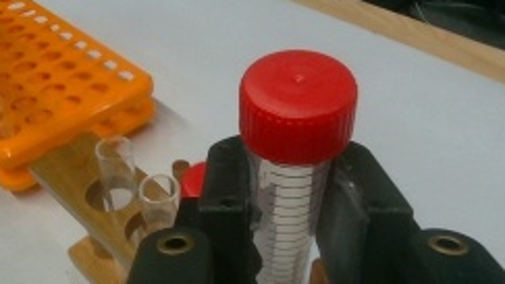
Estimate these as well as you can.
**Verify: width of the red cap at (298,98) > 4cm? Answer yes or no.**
no

